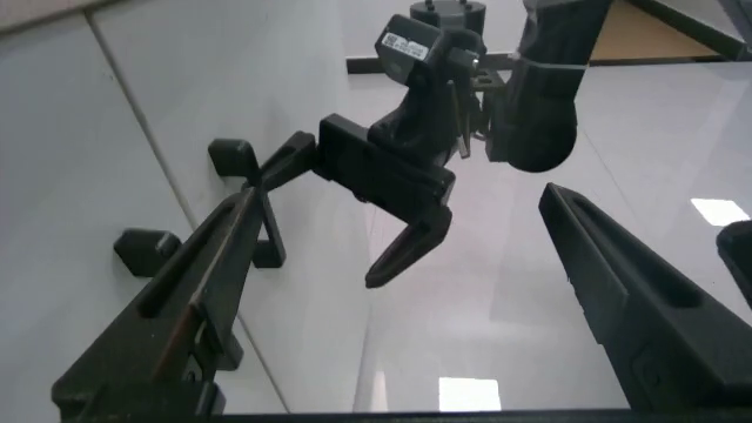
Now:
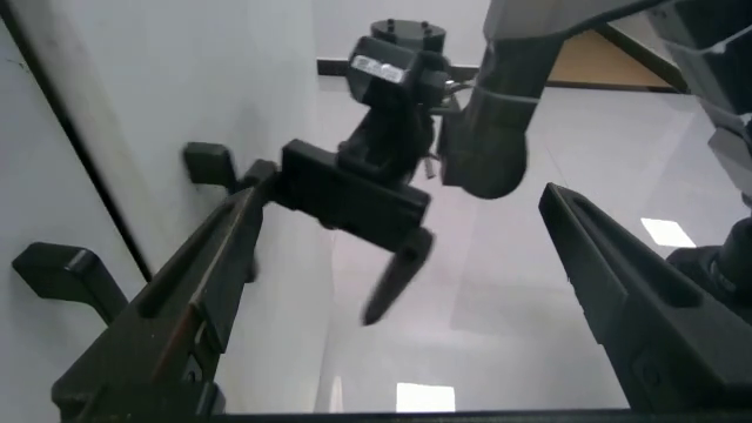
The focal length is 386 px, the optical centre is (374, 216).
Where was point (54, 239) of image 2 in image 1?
[141, 226]
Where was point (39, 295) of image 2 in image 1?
[133, 274]
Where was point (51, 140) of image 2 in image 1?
[135, 141]
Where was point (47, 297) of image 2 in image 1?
[139, 275]
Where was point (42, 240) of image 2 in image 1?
[134, 226]
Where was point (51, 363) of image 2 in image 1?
hidden
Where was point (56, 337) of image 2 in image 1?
hidden
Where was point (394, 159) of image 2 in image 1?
[430, 143]
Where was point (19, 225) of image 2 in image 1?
[116, 213]
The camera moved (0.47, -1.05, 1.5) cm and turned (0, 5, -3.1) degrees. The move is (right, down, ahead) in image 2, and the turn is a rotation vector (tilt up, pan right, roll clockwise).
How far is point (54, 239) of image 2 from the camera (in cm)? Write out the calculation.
Same point in image 1: (141, 226)
Lens distortion: small
With the camera's turn undone = (141, 226) rotated by (0, -5, 3.1) degrees = (92, 212)
Disparity in x = 92 - 54 = 38 px
Pixels from centre = 92 - 374 = -282 px
Depth = (focal length · move right - pixels from centre · move ahead) / disparity = (386 · 0.47 - (-282) · 1.5) / 38 = (181.42 - (-423)) / 38 = 604.42 / 38 = 15.9 cm
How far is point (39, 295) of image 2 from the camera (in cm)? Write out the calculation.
Same point in image 1: (133, 274)
Lens distortion: small
With the camera's turn undone = (133, 274) rotated by (0, -5, 3.1) degrees = (80, 263)
Disparity in x = 80 - 39 = 41 px
Pixels from centre = 80 - 374 = -294 px
Depth = (focal length · move right - pixels from centre · move ahead) / disparity = (386 · 0.47 - (-294) · 1.5) / 41 = (181.42 - (-441)) / 41 = 622.42 / 41 = 15.2 cm
